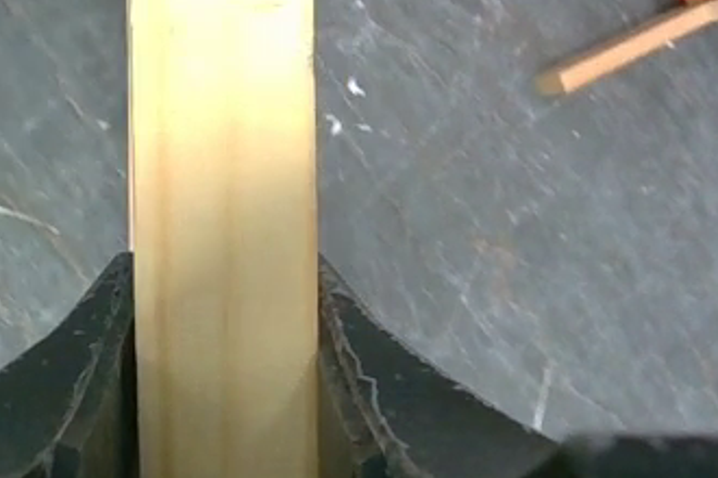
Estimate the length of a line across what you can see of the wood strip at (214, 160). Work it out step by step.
Physical span ≈ 2.2 cm
Endpoints: (132, 162), (315, 159)
Span in pixels = sqrt((315 - 132)^2 + (162 - 159)^2) = 183 px
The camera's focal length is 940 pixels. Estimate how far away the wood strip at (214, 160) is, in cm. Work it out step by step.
Distance from the camera = focal length * physical span / span in pixels = 940 * 2.2 / 183 = 11.3 cm
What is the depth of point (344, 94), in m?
0.512
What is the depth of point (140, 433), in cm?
10.3
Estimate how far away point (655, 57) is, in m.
0.596
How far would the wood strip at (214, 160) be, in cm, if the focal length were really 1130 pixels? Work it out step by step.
Distance from the camera = focal length * physical span / span in pixels = 1130 * 2.2 / 183 = 13.6 cm
